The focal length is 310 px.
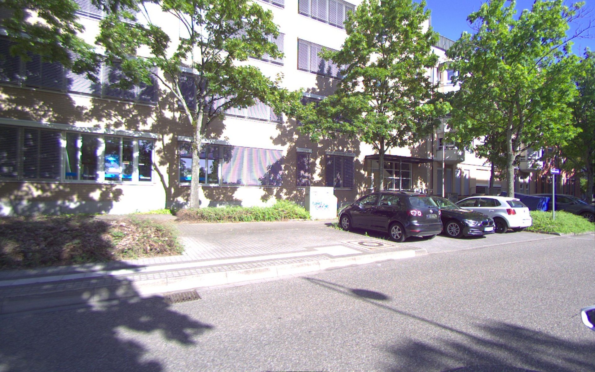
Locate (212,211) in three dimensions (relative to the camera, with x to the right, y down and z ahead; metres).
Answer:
(-3.62, 0.94, 12.66)

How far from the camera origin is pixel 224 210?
42.3ft

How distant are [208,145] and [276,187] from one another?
4.92 m

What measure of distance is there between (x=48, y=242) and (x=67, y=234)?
1.04 ft

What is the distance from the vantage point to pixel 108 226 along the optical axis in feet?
21.4

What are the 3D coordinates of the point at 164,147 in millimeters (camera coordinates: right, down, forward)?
(-7308, -2105, 16441)

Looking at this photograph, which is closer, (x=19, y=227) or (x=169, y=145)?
(x=19, y=227)

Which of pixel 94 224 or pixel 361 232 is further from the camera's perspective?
pixel 361 232

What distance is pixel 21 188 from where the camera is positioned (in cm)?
1348

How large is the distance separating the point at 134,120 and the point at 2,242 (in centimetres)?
1153

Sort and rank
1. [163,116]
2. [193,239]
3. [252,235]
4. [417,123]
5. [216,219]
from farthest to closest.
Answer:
[417,123] → [163,116] → [216,219] → [252,235] → [193,239]

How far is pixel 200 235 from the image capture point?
344 inches

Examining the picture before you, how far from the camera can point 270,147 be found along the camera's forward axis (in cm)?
1964

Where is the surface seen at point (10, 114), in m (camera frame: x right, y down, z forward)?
(-12.62, -3.08, 13.29)

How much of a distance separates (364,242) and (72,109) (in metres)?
14.8

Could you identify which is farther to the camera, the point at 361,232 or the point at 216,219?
the point at 216,219

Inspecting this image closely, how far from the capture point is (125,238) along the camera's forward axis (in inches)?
255

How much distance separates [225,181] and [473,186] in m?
25.4

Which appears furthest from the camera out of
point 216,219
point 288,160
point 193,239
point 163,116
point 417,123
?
point 288,160

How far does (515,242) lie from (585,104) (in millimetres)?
16027

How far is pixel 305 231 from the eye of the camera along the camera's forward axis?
10054 millimetres

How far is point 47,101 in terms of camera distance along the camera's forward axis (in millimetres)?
13965

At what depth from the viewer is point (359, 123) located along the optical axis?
50.1ft
